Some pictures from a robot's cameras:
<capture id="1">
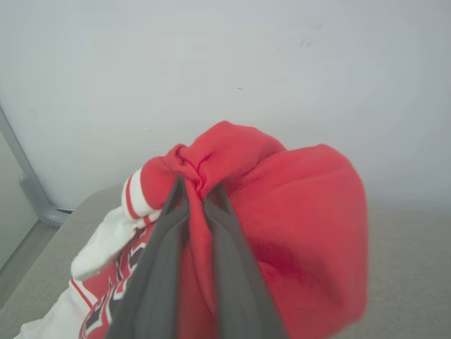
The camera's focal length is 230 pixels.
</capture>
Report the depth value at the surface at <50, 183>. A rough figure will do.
About 70 cm.
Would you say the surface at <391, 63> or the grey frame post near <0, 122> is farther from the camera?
The grey frame post near <0, 122>.
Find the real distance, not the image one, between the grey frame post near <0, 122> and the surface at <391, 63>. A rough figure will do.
About 88 cm.
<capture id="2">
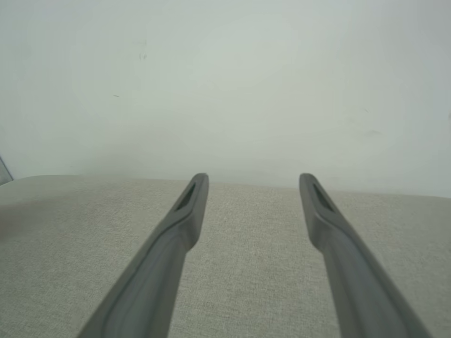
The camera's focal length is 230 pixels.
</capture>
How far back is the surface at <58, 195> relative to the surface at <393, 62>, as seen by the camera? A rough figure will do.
About 8 cm.
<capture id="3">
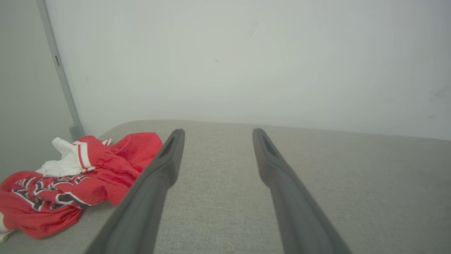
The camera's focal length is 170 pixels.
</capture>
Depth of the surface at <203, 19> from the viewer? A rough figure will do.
About 55 cm.
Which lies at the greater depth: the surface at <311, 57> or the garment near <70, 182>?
The surface at <311, 57>.
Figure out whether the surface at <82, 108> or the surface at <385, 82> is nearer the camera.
The surface at <385, 82>.
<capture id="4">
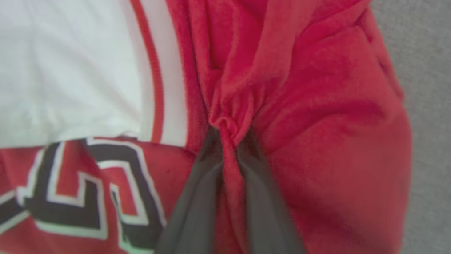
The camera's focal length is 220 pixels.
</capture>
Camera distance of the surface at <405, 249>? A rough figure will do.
About 11 cm.
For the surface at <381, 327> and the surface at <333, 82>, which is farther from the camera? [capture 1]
The surface at <333, 82>.
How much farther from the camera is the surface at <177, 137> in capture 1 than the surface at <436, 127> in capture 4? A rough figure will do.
46 cm.
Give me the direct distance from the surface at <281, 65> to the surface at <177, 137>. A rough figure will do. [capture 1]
About 28 cm.
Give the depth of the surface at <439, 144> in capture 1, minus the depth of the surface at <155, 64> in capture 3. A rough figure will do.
-11 cm.
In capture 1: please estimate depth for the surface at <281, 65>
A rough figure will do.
About 44 cm.
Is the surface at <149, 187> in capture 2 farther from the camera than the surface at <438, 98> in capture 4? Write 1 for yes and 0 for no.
1
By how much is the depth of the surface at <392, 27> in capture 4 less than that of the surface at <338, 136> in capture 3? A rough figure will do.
36 cm.
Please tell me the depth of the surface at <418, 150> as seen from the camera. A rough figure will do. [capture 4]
About 10 cm.
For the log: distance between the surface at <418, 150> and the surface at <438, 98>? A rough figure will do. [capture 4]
About 3 cm.
